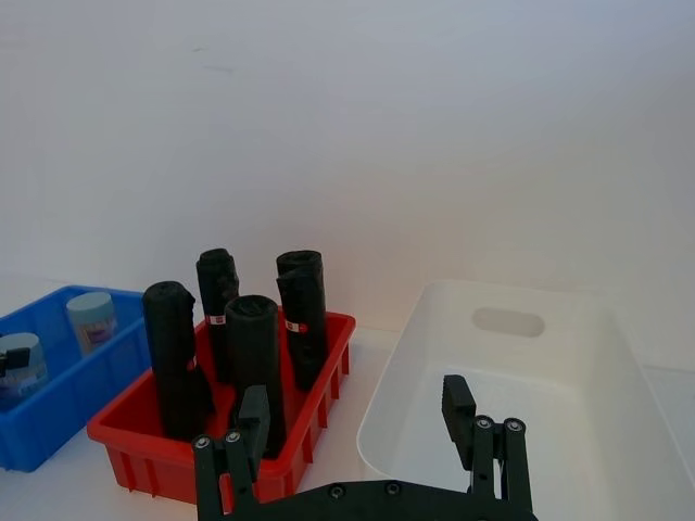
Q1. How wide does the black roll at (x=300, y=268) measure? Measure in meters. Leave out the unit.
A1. 0.042

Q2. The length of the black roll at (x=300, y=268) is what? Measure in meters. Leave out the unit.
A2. 0.157

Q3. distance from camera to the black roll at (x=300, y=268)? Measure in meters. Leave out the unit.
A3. 0.427

